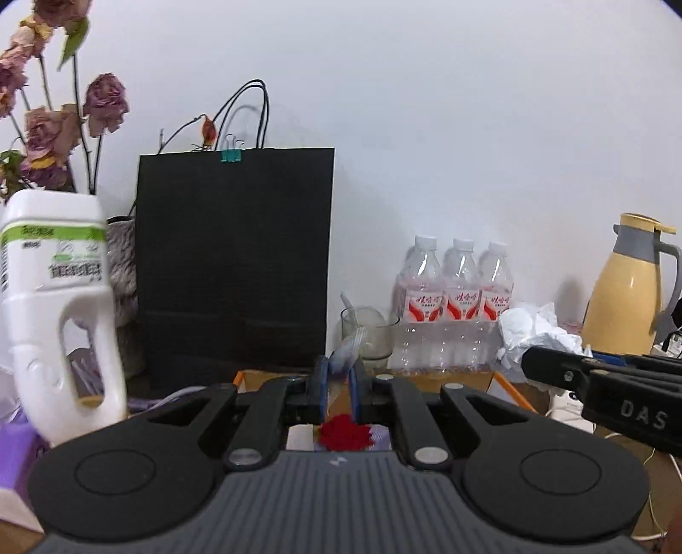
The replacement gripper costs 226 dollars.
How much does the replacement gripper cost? 226 dollars
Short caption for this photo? Gripper facing a cluttered tabletop
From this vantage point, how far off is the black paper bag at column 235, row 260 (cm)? 35.2 cm
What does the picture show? A black gripper points toward a cluttered surface with a black bag, clear plastic bottles, a glass, a yellow jug, a white jug and dried flowers against a pale wall.
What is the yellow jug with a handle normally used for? It is normally used for holding and pouring drinks, often keeping them hot.
